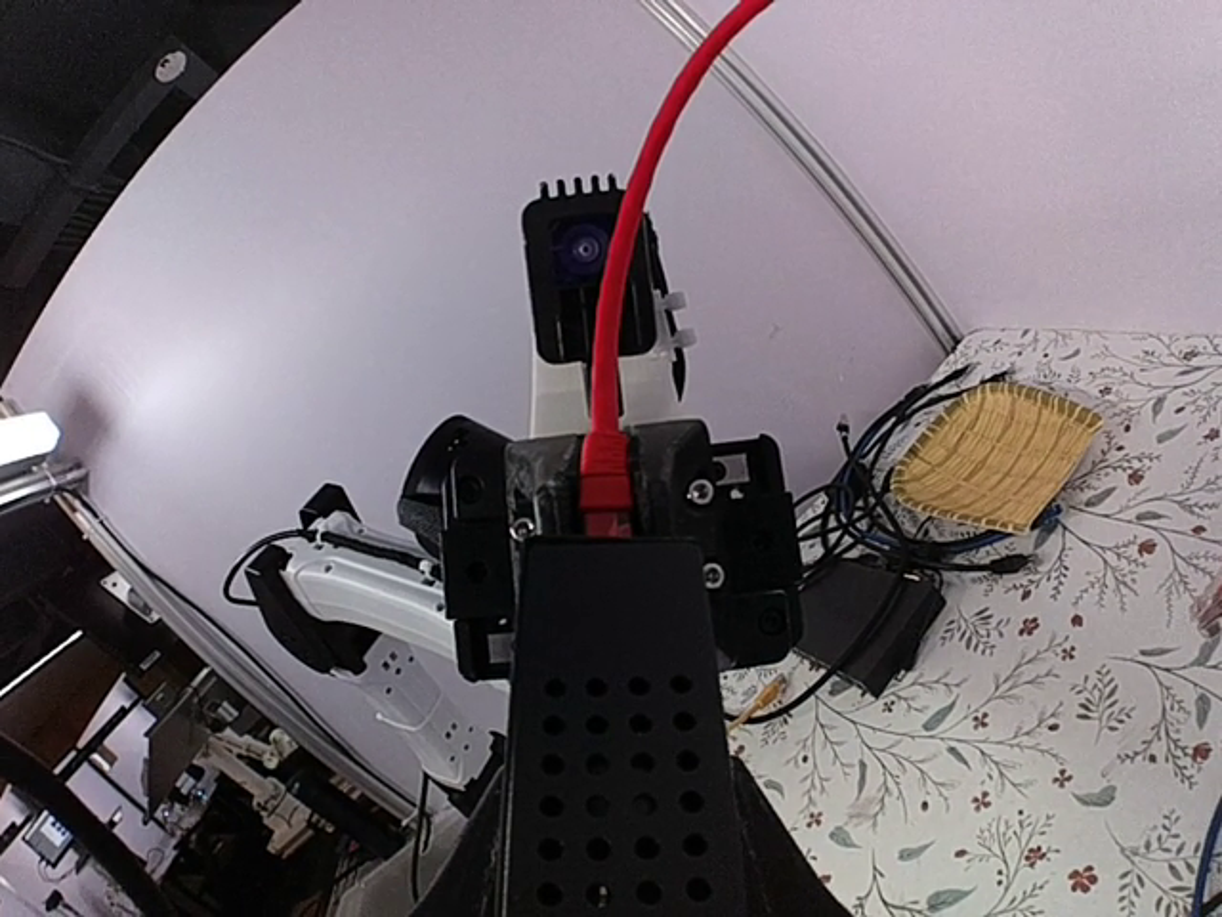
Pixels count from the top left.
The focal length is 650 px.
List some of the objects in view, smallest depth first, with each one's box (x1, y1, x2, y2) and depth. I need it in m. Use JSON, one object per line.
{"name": "yellow woven basket", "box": [894, 382, 1102, 533], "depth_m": 0.546}
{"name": "black cable bundle", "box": [745, 365, 1031, 724], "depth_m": 0.663}

